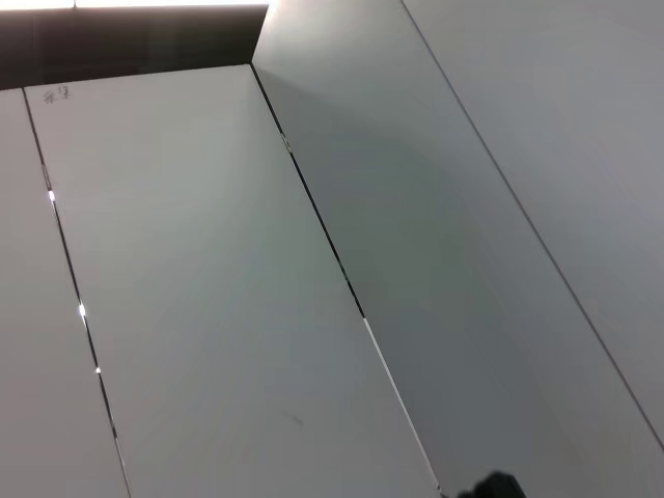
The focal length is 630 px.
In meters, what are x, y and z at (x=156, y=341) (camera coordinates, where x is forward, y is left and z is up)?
(0.899, 0.261, -0.130)

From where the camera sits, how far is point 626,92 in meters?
0.560

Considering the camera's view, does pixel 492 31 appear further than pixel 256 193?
No

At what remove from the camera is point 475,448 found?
82.3cm

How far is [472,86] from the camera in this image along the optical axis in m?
0.718

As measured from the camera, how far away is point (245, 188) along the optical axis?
1074 mm

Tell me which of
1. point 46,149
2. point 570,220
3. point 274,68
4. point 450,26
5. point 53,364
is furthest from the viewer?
point 274,68

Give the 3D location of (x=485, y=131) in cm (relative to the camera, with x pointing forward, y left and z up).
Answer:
(71.3, -16.5, 13.5)

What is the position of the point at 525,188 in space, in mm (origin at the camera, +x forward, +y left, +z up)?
(678, -200, 67)

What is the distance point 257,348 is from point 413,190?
0.330 meters

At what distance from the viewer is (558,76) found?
61.7 centimetres

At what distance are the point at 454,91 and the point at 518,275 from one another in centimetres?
22.7

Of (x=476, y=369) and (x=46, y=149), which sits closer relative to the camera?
(x=476, y=369)

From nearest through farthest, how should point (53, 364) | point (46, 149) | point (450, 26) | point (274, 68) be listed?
point (450, 26), point (53, 364), point (46, 149), point (274, 68)

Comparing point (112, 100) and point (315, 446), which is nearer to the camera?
point (315, 446)

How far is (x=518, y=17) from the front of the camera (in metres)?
0.645

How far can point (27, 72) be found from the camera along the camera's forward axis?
2048 mm

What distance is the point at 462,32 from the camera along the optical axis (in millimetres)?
716

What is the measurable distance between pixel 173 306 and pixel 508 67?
0.571 m

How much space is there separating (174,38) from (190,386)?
74.35 inches

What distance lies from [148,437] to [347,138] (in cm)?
51.2

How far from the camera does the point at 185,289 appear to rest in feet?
3.120

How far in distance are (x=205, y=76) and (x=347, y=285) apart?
483 millimetres
